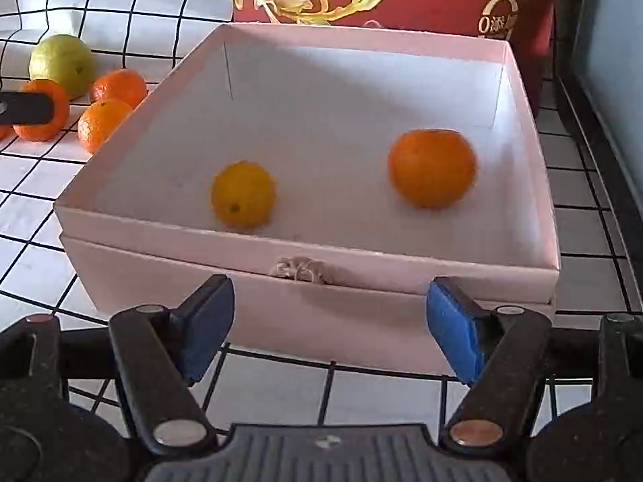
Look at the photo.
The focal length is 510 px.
Distance to the camera of the yellow-green fruit near x=62, y=57, compared with the small orange near x=433, y=164: farther.
In this shot, the vertical image direction of the small orange near x=433, y=164 with respect to the yellow-green fruit near x=62, y=57 is down.
direction to move the pink box near x=313, y=103 to reach the small orange near x=433, y=164, left or right: right
For the yellow-green fruit near x=62, y=57 to get to the small orange near x=433, y=164, it must be dragged across the image to the right.
